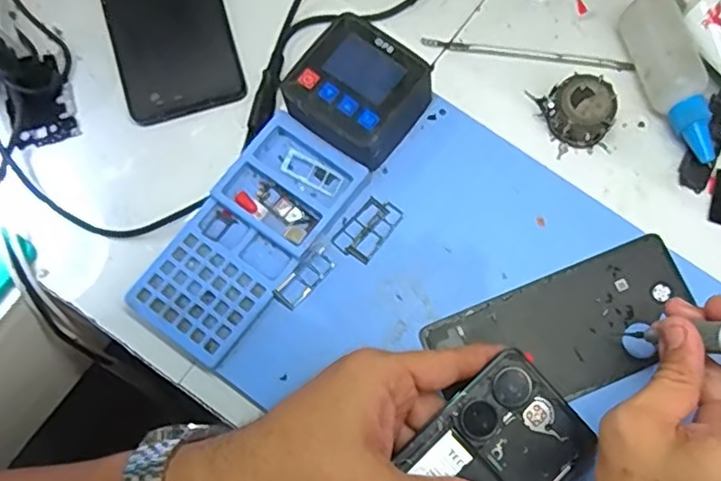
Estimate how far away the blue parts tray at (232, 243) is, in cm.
36.3
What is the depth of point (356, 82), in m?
0.35
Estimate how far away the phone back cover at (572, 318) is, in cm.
36.0
